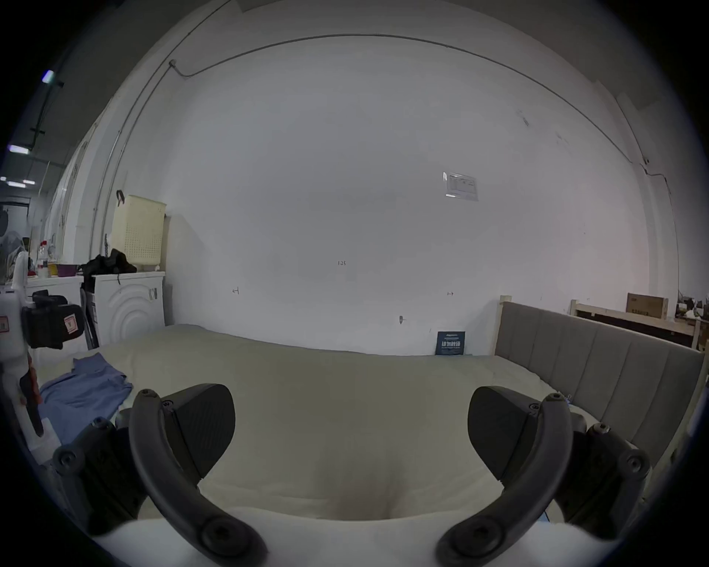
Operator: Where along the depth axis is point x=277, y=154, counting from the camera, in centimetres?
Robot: 109.2 cm
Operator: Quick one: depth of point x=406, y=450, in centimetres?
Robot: 38.8 cm
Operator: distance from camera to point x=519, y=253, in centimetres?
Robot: 106.4 cm
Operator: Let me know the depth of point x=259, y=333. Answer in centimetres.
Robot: 114.9 cm
